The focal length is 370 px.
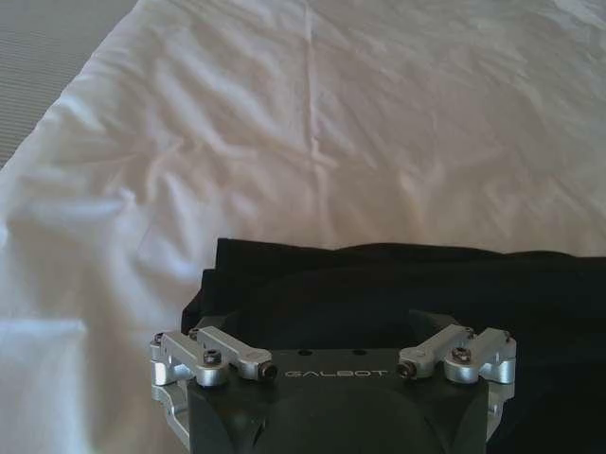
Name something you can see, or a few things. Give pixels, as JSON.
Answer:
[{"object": "black fabric", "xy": [398, 283]}]

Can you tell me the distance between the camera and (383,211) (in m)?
0.36

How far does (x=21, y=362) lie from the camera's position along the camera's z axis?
0.23 metres

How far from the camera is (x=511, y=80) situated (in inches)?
25.78

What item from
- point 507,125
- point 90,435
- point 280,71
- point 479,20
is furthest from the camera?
point 479,20

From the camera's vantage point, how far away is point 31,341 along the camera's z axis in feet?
0.77

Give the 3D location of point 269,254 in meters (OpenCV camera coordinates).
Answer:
(-0.029, 0.019, 0.303)

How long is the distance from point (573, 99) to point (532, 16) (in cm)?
42.8

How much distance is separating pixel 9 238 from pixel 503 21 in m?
1.00

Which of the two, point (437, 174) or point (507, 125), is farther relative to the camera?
point (507, 125)

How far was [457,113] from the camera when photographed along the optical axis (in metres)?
0.54

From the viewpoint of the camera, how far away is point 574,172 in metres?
0.53

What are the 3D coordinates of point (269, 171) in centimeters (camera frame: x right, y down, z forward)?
(-3.5, -5.9, 36.4)

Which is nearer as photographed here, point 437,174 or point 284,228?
point 284,228

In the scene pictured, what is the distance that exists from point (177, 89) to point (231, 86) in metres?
0.07

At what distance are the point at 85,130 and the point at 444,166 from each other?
0.40 m

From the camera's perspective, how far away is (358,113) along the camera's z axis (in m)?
0.48

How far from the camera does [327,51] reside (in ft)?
1.89
